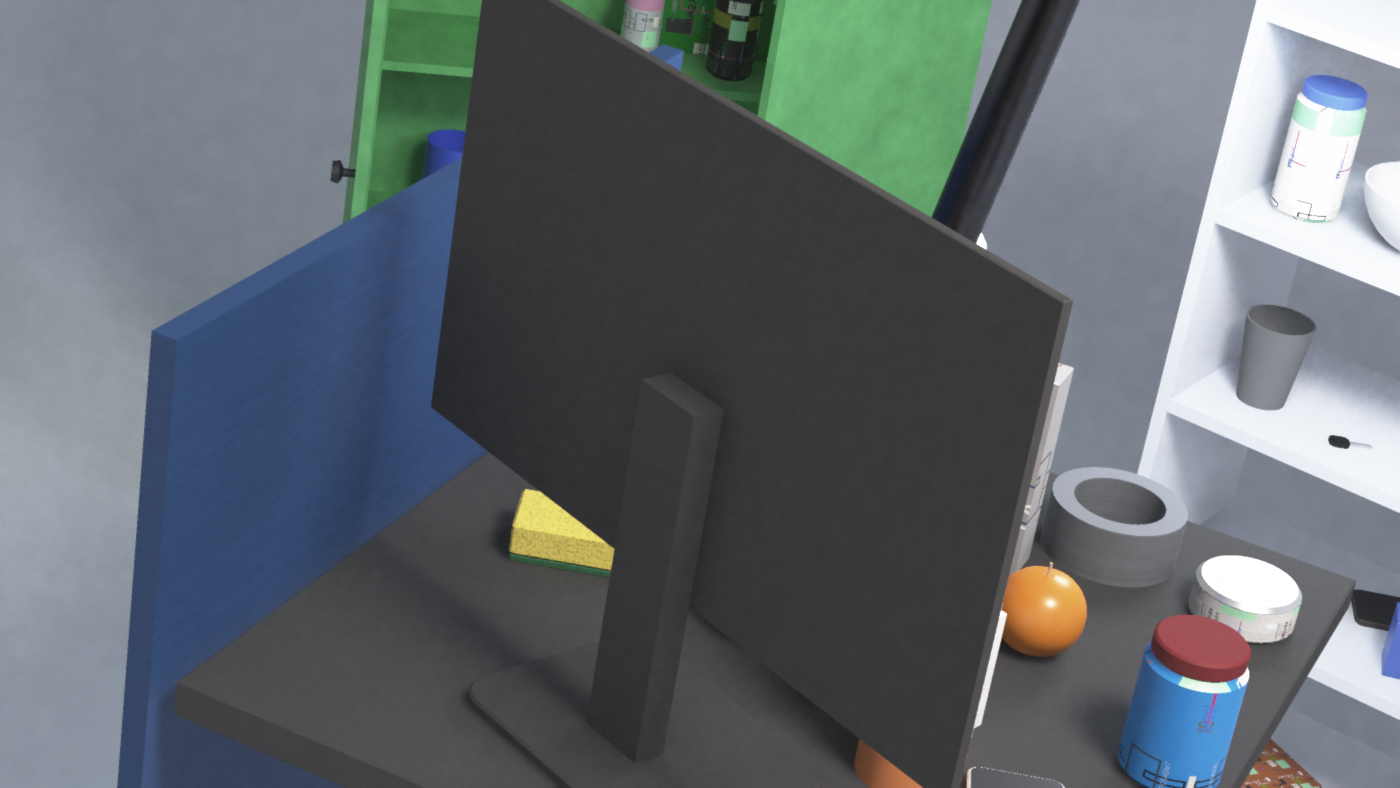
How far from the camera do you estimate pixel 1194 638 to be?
2042 mm

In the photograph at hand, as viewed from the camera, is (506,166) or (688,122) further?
(506,166)

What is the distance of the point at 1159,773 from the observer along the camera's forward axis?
6.734 feet

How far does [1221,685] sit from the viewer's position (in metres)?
2.022

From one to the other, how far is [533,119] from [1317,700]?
2058 millimetres

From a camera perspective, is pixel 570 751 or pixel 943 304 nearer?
pixel 943 304

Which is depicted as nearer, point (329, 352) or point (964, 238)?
point (964, 238)

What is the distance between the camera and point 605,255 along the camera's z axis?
6.382 feet

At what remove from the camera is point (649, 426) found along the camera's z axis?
1.899m

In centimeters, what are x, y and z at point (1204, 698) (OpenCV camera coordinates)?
(35.1, 21.2, 202.0)

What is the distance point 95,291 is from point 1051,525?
2235 millimetres

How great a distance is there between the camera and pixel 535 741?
198.7 cm

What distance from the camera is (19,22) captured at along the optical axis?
201.86 inches

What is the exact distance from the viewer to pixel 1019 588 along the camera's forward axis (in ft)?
7.161

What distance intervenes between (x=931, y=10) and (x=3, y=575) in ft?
4.462

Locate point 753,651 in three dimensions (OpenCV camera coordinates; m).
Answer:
(0.035, 0.169, 1.901)

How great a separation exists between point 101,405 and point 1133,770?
7.193ft

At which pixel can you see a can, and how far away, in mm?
(1246, 598), 2268 mm
